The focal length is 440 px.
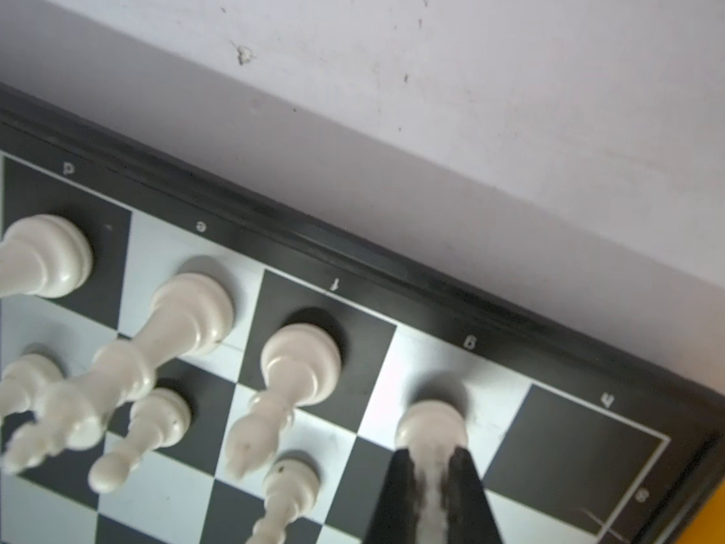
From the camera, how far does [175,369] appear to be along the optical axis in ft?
0.442

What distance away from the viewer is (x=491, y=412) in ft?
0.368

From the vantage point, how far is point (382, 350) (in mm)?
114

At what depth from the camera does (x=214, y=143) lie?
0.127 m

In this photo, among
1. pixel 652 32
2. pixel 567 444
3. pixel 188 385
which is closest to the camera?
pixel 652 32

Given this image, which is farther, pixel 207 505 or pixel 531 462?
pixel 207 505

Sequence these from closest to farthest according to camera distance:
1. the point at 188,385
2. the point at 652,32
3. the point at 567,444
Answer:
the point at 652,32
the point at 567,444
the point at 188,385

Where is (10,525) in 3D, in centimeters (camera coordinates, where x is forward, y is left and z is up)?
(18.5, 12.2, -8.2)

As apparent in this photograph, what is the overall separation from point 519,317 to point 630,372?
0.029 m

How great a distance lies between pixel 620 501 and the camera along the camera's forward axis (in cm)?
11.2

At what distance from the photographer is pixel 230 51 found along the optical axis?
0.379 feet

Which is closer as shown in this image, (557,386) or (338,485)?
(557,386)

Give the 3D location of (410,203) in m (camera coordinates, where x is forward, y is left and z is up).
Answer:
(0.118, -0.013, 0.018)

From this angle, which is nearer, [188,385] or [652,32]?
[652,32]

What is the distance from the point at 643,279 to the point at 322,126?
0.094 m

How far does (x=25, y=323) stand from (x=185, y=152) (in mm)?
65

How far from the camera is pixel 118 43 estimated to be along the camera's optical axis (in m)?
0.123

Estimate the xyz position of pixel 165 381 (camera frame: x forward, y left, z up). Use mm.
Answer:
(137, 54, -28)

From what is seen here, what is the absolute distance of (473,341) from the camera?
10.6 cm

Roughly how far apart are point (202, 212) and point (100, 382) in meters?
0.039

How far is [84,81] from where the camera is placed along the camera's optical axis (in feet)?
0.428

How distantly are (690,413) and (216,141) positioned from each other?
0.138 m

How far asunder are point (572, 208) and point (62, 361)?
0.150 meters
